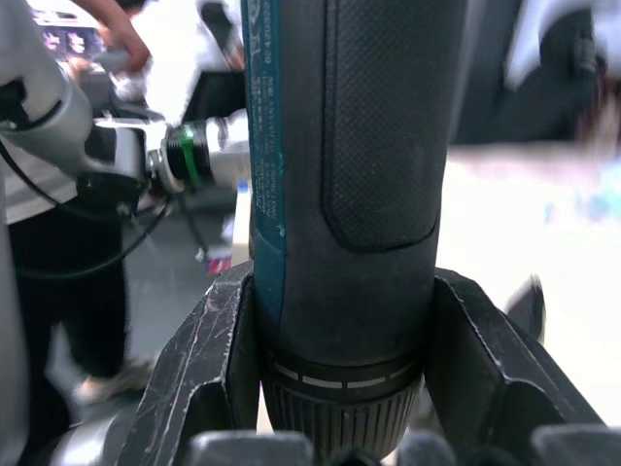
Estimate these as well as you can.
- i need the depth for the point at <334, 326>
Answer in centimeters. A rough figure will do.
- ~7 centimeters
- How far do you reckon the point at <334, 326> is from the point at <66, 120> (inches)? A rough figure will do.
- ~12 inches
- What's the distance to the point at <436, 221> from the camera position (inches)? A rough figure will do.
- ~3 inches
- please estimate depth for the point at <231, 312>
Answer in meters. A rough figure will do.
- ~0.07 meters
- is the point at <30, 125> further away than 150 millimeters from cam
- yep
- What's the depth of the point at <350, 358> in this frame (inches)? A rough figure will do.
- ~3 inches
